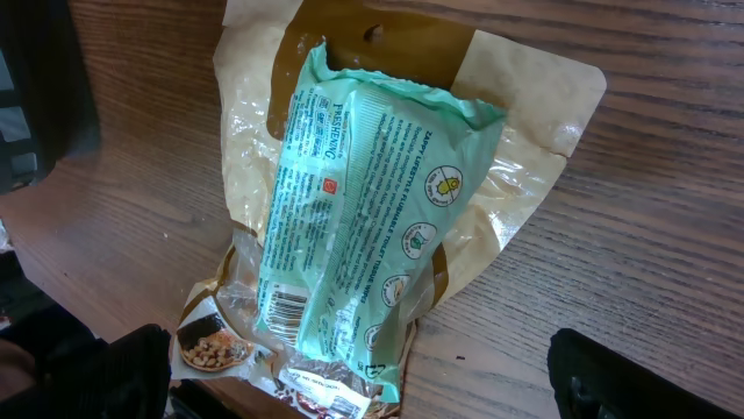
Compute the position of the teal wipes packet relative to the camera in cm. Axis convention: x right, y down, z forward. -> (0.6, -1.9, 12.0)
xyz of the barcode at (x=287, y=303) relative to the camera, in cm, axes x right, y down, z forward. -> (-3.2, 3.8, 15.0)
